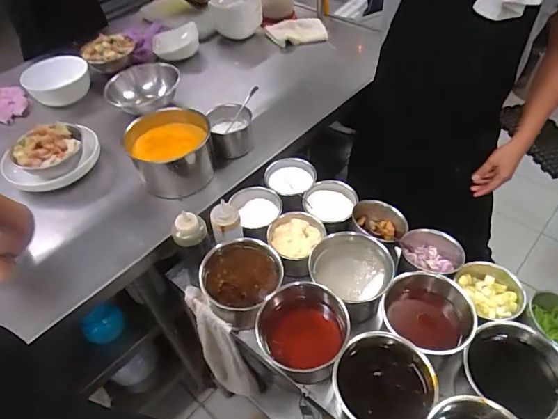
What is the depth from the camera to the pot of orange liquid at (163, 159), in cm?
98.7
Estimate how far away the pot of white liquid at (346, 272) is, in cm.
84.0
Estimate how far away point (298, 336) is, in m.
0.696
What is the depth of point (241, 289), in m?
0.761
